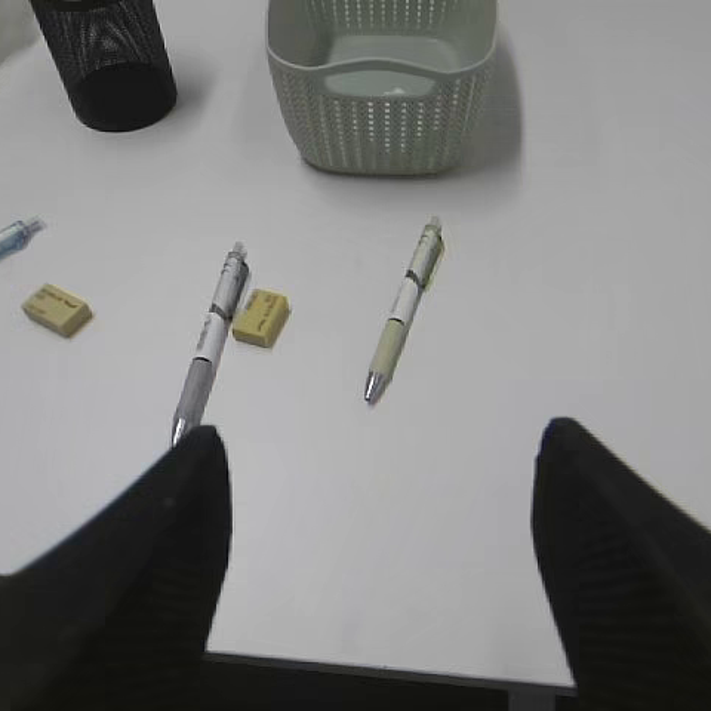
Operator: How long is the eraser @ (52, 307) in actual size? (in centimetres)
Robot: 3.5 centimetres
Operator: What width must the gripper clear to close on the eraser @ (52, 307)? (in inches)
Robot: 0.9 inches
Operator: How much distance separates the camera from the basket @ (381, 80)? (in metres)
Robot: 0.468 metres
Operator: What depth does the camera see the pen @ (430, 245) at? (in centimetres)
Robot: 45.3 centimetres
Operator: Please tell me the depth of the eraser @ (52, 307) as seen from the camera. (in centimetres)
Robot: 42.0 centimetres
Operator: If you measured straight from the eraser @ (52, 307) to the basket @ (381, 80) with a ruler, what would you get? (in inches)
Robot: 9.6 inches
